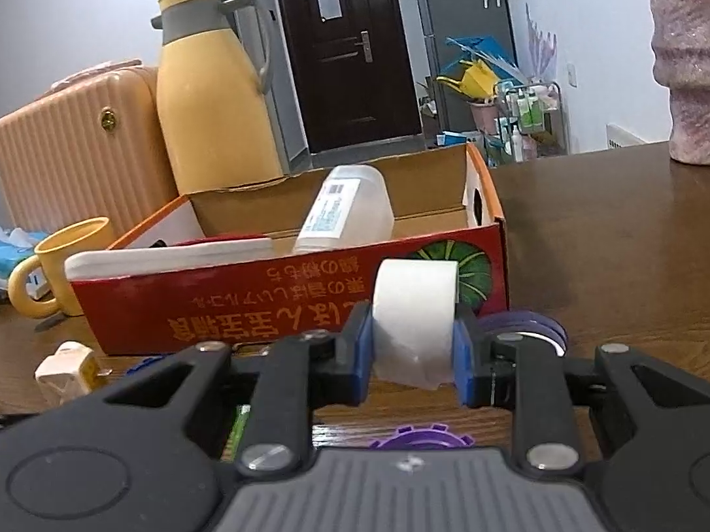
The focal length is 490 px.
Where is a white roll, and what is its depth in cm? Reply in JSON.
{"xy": [416, 293], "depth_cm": 13.3}
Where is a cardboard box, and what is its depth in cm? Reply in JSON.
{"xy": [441, 192], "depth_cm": 51.0}
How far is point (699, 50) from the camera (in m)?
0.455
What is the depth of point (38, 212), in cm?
55.3
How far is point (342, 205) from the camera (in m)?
0.316
